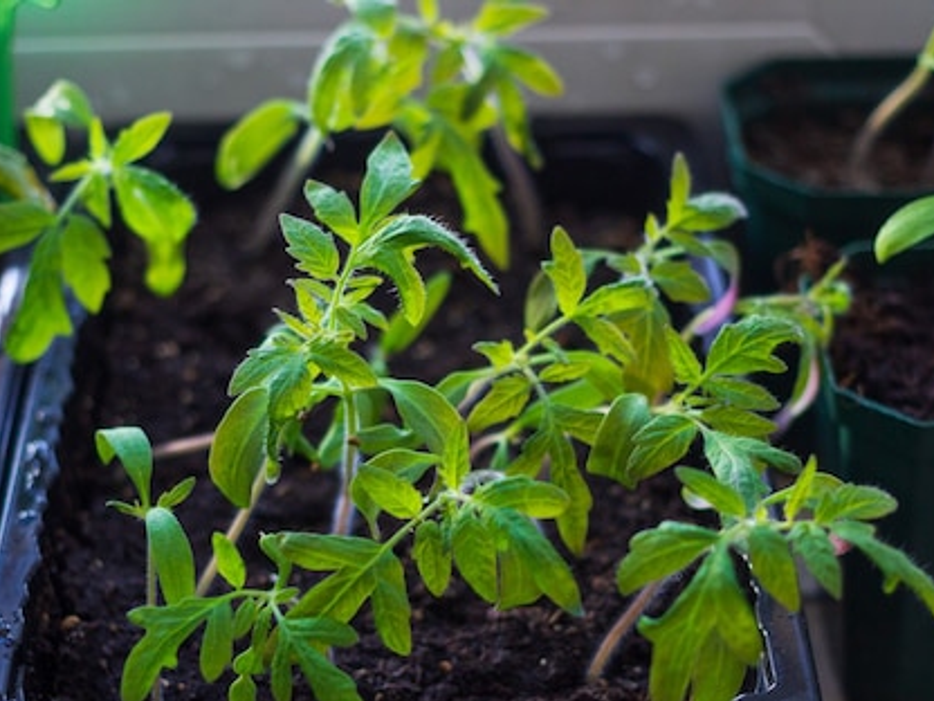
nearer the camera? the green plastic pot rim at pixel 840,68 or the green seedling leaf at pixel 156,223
green seedling leaf
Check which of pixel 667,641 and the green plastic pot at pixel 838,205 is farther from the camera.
green plastic pot at pixel 838,205
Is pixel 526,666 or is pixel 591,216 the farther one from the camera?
pixel 591,216
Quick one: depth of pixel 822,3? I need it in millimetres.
804
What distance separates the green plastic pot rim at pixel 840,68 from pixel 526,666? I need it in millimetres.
236
